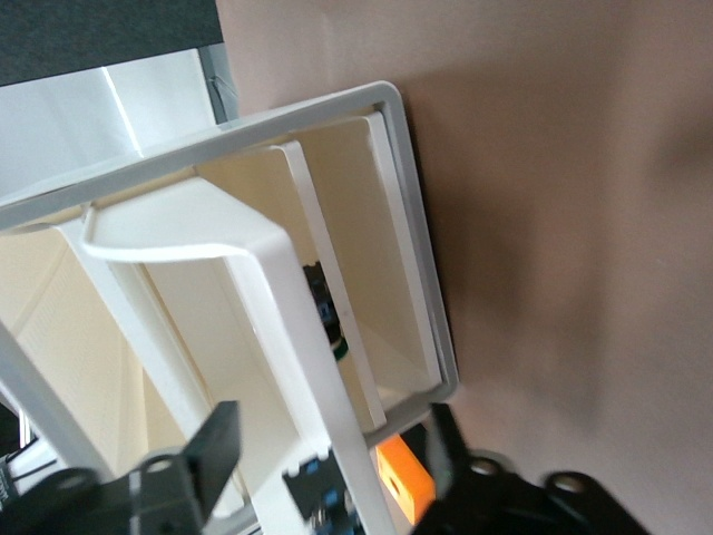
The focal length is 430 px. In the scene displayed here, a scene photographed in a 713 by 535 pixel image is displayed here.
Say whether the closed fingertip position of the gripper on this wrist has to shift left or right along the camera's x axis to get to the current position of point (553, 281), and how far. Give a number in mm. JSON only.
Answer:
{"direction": "right", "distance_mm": 124}

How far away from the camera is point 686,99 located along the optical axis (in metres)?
0.159

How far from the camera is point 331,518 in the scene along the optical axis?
0.196 metres

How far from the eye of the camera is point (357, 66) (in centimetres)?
35.1

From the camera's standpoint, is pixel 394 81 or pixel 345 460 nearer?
pixel 345 460

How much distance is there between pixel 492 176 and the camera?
26.4 cm

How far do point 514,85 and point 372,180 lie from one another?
0.137 meters

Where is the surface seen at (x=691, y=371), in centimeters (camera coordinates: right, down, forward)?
(15.3, 4.6, 19.8)

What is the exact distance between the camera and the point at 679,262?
18.4cm

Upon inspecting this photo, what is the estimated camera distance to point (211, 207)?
6.82 inches

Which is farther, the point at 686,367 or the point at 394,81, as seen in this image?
the point at 394,81

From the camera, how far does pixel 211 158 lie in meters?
0.253

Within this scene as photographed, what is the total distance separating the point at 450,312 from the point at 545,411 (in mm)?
107

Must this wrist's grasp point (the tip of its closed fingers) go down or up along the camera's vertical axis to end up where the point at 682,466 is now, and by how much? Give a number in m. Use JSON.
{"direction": "down", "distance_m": 0.038}

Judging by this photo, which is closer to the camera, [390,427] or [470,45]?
[470,45]

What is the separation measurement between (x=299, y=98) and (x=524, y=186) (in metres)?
0.319

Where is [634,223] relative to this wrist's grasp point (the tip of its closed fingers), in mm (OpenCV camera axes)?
(135, -84, 31)

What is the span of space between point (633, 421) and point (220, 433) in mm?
224

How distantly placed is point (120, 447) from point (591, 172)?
1.174 feet

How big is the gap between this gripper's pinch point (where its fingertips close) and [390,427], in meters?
0.229

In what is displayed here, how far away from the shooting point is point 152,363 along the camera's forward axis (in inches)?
10.77

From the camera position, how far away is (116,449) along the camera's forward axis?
310mm

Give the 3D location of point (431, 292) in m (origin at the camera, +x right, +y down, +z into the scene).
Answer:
(0.059, 0.017, 0.356)

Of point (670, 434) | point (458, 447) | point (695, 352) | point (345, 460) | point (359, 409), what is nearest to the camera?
point (458, 447)

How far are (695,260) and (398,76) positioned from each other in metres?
0.219

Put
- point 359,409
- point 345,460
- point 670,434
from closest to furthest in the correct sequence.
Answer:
point 345,460 → point 670,434 → point 359,409

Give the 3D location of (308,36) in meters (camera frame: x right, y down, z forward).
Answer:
(-0.049, -0.222, 0.404)
